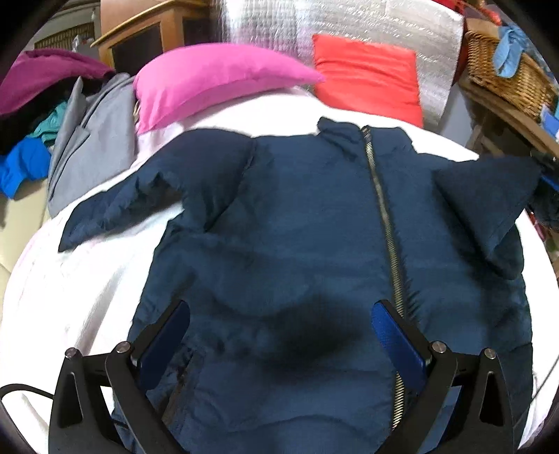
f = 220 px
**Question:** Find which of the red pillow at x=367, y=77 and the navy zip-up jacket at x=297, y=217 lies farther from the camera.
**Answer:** The red pillow lies farther out.

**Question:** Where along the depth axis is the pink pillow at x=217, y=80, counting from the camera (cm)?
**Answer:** Approximately 27.8 cm.

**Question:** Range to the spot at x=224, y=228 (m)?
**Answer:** Looks like 0.201 m.

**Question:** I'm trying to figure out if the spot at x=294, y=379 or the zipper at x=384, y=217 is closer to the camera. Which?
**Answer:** That's the spot at x=294, y=379.

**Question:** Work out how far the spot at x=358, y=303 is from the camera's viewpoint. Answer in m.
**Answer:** About 0.156 m.

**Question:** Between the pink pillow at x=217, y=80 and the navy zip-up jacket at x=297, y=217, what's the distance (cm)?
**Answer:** 28.1 cm

